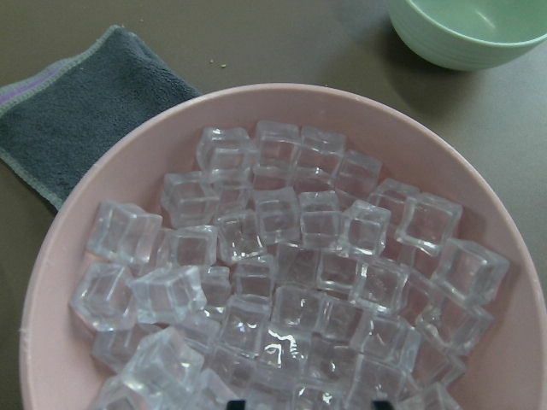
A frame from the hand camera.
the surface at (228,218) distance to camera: 20 cm
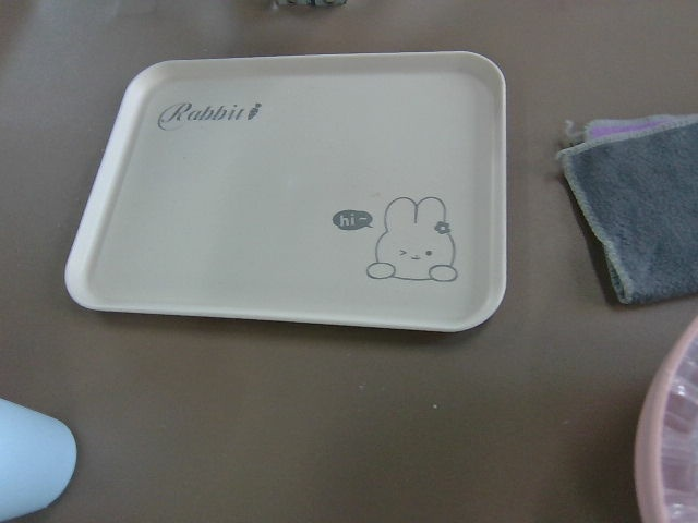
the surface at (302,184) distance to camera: 38 cm
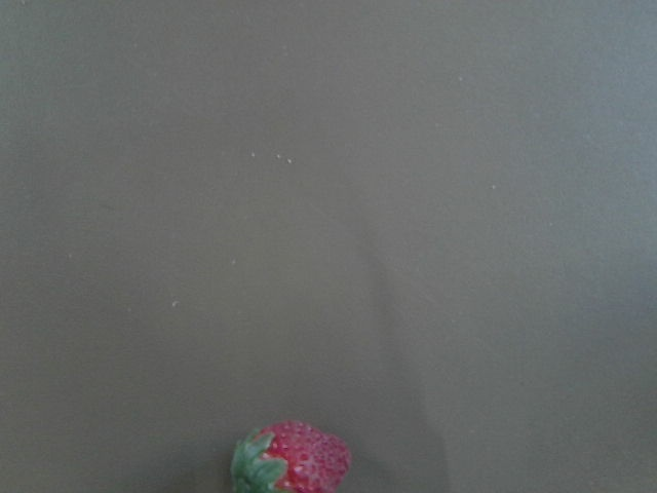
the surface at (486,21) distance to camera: 18 cm
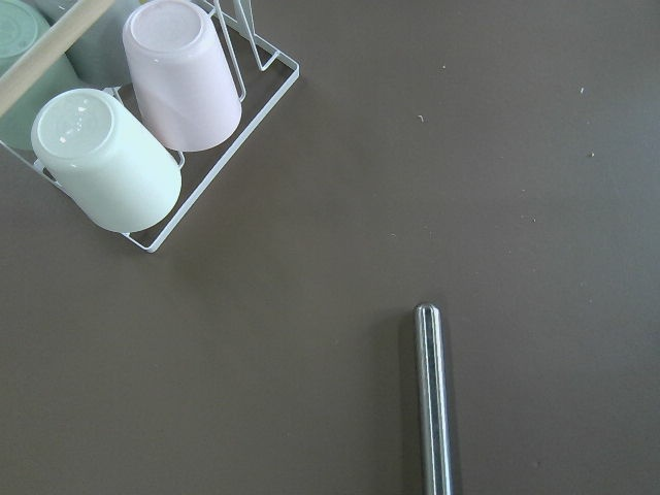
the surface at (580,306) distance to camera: 45 cm
